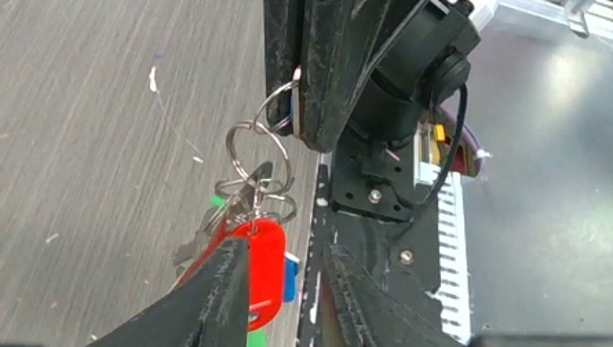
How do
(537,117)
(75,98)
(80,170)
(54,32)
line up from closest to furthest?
(80,170)
(75,98)
(54,32)
(537,117)

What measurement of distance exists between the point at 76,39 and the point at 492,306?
16.00 inches

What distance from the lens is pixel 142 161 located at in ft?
1.481

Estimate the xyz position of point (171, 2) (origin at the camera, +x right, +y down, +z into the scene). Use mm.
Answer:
(-130, -164, 568)

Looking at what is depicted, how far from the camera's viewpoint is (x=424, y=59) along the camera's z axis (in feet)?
1.368

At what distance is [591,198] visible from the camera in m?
0.563

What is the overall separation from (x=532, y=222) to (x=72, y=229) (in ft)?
1.238

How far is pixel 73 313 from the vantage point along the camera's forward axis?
1.215ft

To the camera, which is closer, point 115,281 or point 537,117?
point 115,281

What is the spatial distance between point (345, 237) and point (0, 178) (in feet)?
0.831

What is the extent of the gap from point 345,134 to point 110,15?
0.781 ft

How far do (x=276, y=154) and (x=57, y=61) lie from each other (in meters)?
0.197

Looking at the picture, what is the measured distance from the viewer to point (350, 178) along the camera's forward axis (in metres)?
0.487

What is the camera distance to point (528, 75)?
652 millimetres

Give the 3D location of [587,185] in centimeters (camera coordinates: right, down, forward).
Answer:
(26.8, 1.1, 57.3)

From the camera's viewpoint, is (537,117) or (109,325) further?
(537,117)

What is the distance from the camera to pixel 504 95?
62.1cm

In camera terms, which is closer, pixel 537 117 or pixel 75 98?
pixel 75 98

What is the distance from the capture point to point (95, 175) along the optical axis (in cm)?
43.4

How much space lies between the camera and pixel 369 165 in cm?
49.7

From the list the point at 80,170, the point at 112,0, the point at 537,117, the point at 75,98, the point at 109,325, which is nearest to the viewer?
the point at 109,325

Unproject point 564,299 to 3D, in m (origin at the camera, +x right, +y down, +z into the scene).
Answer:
(0.208, 0.102, 0.484)

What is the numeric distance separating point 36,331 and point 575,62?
622 mm
